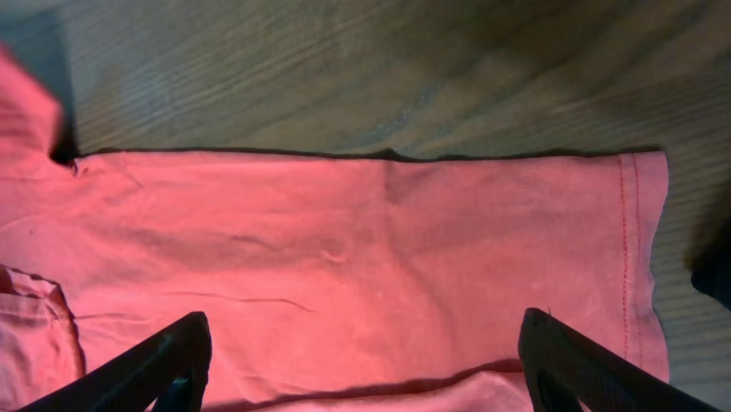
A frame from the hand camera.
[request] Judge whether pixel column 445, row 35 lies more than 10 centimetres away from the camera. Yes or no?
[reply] Yes.
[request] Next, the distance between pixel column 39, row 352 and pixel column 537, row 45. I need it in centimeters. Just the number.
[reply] 52
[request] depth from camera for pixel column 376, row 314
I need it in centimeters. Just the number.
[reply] 24
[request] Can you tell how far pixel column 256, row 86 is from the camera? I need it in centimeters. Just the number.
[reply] 25
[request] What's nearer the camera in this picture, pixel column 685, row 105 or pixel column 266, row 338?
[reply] pixel column 685, row 105
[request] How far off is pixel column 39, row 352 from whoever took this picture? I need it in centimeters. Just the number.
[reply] 38
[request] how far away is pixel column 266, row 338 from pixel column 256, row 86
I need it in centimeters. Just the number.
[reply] 18
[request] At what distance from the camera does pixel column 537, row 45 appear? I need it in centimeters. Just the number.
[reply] 19
